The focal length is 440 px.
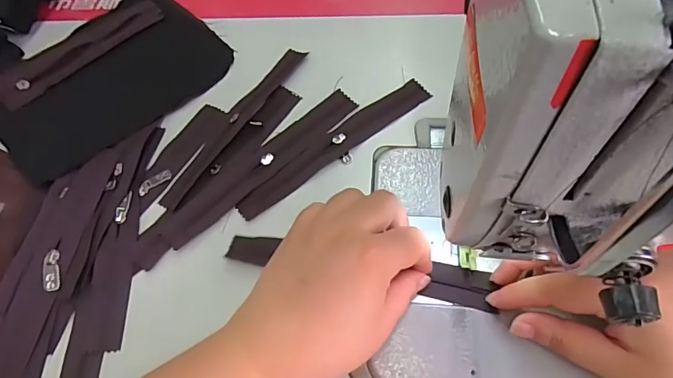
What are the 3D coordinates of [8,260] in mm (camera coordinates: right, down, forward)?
(-237, 52, 316)

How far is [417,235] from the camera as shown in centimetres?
25.1

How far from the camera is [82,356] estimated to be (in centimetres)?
28.8

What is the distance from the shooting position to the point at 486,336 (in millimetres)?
274

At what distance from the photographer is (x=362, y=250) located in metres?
0.229

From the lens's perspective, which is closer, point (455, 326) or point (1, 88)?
point (455, 326)

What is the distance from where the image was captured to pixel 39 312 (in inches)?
11.71

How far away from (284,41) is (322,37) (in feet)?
0.120

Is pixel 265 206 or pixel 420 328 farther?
pixel 265 206

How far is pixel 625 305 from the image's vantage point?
0.159 m

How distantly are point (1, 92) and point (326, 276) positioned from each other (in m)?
0.366

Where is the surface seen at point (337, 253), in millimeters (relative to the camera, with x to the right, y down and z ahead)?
(1, 34, 233)

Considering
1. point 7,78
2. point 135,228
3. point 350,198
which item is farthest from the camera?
point 7,78

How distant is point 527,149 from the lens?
5.20 inches

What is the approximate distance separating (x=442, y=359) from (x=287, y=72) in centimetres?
27.1

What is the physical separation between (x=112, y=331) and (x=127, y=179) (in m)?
0.117

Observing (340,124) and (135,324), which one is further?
(340,124)

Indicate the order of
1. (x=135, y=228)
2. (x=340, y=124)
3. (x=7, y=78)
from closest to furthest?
(x=135, y=228), (x=340, y=124), (x=7, y=78)

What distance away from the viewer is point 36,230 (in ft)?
1.056

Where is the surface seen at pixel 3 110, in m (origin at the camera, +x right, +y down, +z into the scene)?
(-0.299, -0.071, 0.392)

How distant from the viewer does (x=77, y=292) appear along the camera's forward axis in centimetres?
30.0

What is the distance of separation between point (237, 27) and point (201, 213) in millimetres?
206

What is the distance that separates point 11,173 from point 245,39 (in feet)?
0.758
